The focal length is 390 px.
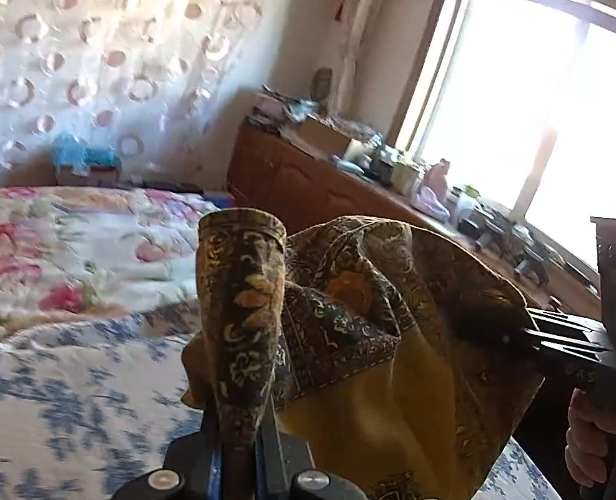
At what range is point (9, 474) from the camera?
5.65 inches

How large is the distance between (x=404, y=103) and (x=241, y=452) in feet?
6.622

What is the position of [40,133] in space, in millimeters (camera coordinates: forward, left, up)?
(1419, 1200, 601)

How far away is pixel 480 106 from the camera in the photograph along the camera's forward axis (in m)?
1.693

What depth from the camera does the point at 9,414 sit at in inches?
7.00

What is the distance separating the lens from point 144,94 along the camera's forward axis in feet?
5.494

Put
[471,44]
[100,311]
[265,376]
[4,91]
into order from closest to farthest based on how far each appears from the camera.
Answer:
[265,376]
[100,311]
[4,91]
[471,44]

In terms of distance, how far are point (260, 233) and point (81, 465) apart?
20.0 centimetres

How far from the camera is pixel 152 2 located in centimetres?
145.1

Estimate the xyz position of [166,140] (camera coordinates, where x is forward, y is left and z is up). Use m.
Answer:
(1.867, 0.716, 0.597)

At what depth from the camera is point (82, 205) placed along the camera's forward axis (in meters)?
1.023

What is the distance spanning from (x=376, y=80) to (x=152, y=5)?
1.209 m

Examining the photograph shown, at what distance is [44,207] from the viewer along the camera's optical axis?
3.042ft

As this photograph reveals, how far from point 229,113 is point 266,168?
40.3 centimetres

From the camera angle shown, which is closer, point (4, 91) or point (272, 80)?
point (4, 91)

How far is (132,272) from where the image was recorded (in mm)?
835

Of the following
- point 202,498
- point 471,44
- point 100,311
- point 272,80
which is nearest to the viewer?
point 202,498

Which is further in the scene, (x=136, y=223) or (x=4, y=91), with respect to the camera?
(x=4, y=91)

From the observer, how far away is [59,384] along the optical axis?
218 mm

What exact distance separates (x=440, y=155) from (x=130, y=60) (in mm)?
1585

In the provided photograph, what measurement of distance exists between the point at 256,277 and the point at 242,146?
2173 mm

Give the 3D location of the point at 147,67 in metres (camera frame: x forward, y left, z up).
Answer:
(1.615, 0.732, 0.928)
